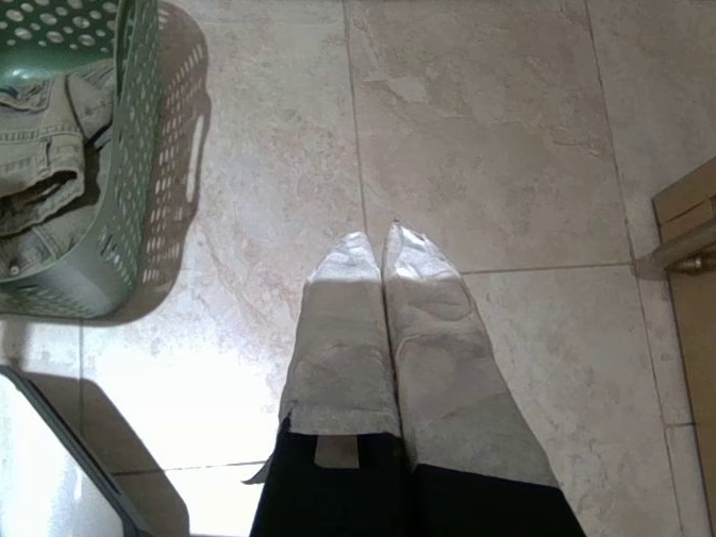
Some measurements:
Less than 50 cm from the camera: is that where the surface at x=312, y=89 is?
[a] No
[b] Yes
a
